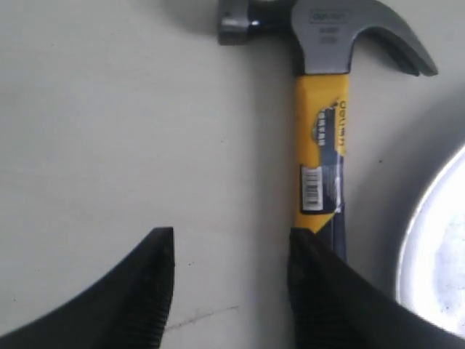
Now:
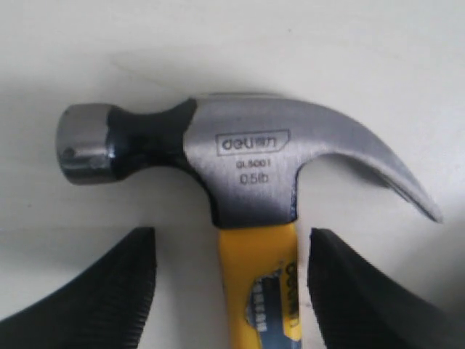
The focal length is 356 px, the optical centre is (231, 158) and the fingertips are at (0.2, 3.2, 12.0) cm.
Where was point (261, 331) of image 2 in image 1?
[320, 145]
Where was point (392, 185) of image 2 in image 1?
[407, 50]
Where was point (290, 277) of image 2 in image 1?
[342, 110]
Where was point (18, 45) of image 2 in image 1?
out of view
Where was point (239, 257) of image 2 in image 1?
[312, 94]
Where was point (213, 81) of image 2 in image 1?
out of view
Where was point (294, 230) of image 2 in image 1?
[346, 80]
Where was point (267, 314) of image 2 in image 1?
[326, 134]
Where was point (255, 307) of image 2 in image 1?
[318, 129]
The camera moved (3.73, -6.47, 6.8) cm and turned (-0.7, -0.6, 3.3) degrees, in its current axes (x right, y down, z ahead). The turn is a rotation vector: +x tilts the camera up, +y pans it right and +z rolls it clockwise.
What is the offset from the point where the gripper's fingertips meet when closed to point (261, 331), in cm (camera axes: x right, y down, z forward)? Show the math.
Match in image 1: (320, 145)
Lens distortion: small
Without the rotation = (320, 145) rotated by (0.7, 0.6, -3.3) degrees = (323, 135)
Parallax in y = 135 - 331 = -196 px
Pixels from centre = 135 - 158 = -23 px
Depth = (focal length * move down - pixels from centre * move ahead) / parallax = (356 * (-6.47) - (-23) * 6.8) / (-196) = (-2303.32 - (-156.4)) / (-196) = -2146.92 / (-196) = 11.0 cm
Right of the camera = (x - centre x) * depth / focal length = (261 - 231) * 11.0 / 356 = 0.9 cm
Down from the camera = (y - centre y) * depth / focal length = (331 - 158) * 11.0 / 356 = 5.3 cm
From the fingertips = (right, down, depth) - fingertips = (0.9, 5.3, 11.0) - (0.2, 3.2, 12.0) = (0.7, 2.1, -1.0) cm
Between the fingers? maybe
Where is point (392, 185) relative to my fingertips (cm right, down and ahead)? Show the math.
Match in image 1: (407, 50)
Lens distortion: small
Without the rotation = (407, 50) rotated by (0.7, 0.6, -3.3) degrees = (406, 34)
Parallax in y = 34 - 185 = -151 px
Pixels from centre = 34 - 158 = -124 px
Depth = (focal length * move down - pixels from centre * move ahead) / parallax = (356 * (-6.47) - (-124) * 6.8) / (-151) = (-2303.32 - (-843.2)) / (-151) = -1460.12 / (-151) = 9.7 cm
Right of the camera = (x - centre x) * depth / focal length = (392 - 231) * 9.7 / 356 = 4.4 cm
Down from the camera = (y - centre y) * depth / focal length = (185 - 158) * 9.7 / 356 = 0.7 cm
From the fingertips = (right, down, depth) - fingertips = (4.4, 0.7, 9.7) - (0.2, 3.2, 12.0) = (4.2, -2.5, -2.3) cm
Between the fingers? no
